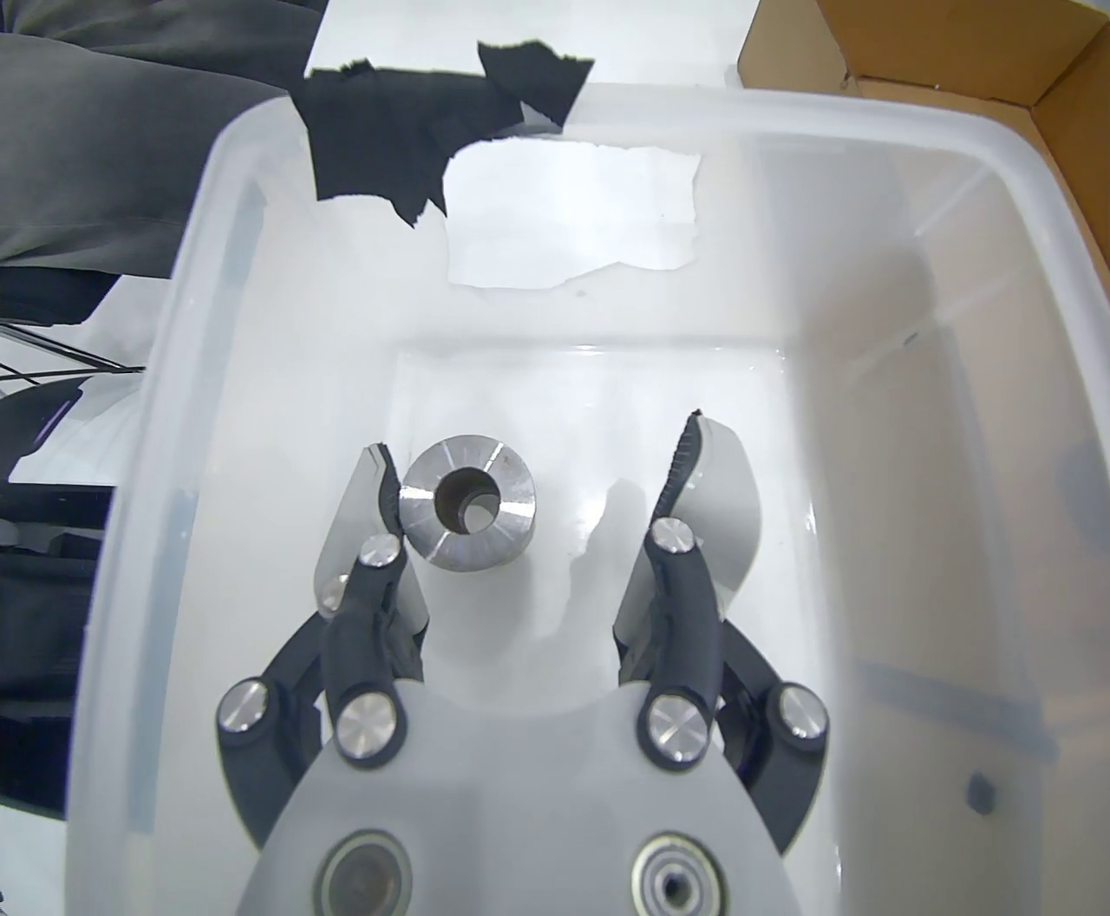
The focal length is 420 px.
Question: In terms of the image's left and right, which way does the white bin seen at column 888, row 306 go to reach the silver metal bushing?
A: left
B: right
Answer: A

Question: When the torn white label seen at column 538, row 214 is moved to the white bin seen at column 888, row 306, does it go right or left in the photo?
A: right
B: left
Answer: A

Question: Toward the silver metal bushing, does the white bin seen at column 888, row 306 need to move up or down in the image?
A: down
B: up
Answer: A

